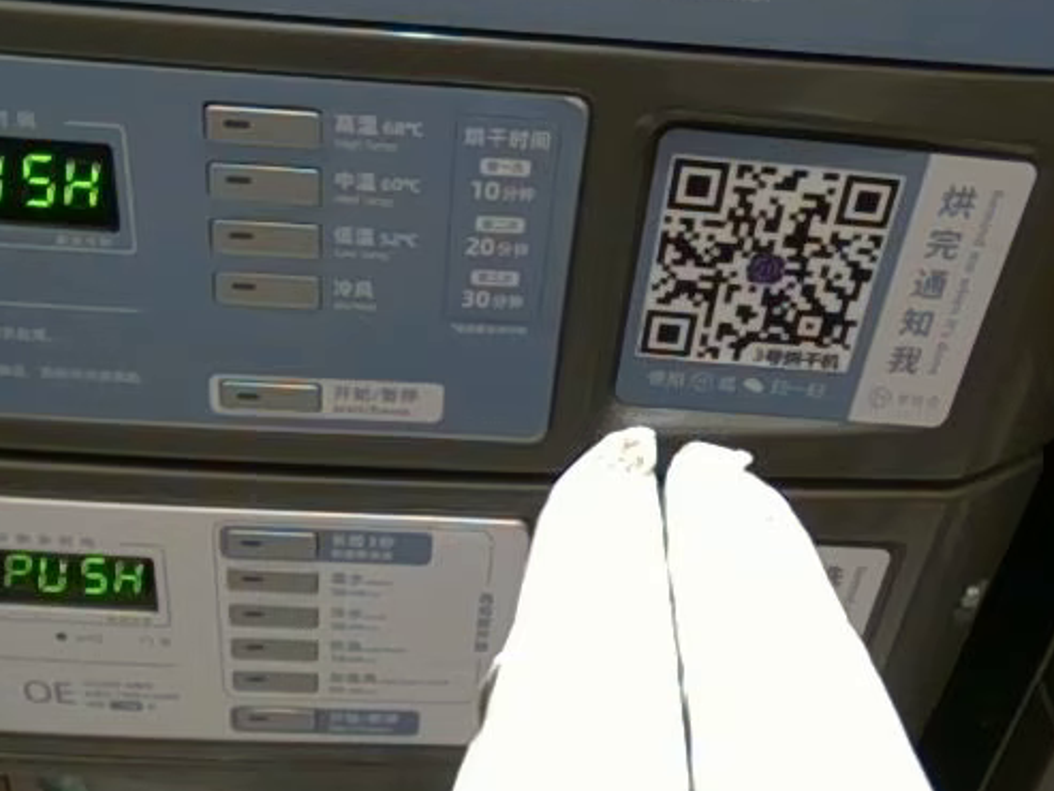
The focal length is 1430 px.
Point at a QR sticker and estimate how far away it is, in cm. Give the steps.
Pixel: (772, 231)
Edge pixels: (656, 252), (879, 277)
Size in the image = √((879 − 656)² + (277 − 252)²) = 224 px
Actual size ≈ 6.3 cm
Depth = focal length × actual size / size in the image = 1430 × 6.3 / 224 = 40.2 cm
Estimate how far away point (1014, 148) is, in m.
0.365
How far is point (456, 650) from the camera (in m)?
0.472
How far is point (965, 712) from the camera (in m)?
0.628
